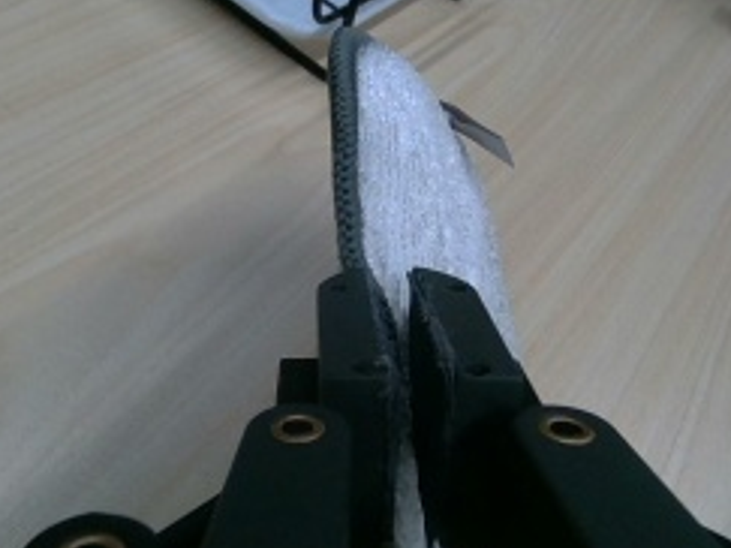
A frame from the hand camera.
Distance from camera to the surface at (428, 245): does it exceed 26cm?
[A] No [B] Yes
[A]

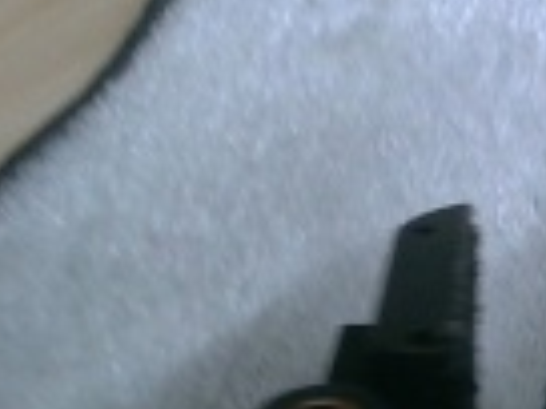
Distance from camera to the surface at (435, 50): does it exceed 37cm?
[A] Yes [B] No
[B]

